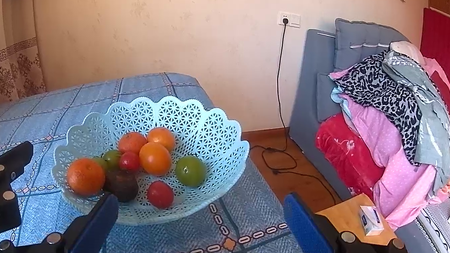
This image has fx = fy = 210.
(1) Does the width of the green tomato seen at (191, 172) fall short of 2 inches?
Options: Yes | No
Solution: Yes
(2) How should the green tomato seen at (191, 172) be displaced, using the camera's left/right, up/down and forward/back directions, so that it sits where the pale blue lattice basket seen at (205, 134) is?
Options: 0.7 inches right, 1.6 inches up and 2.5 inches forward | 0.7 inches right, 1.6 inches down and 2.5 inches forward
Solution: 0.7 inches right, 1.6 inches up and 2.5 inches forward
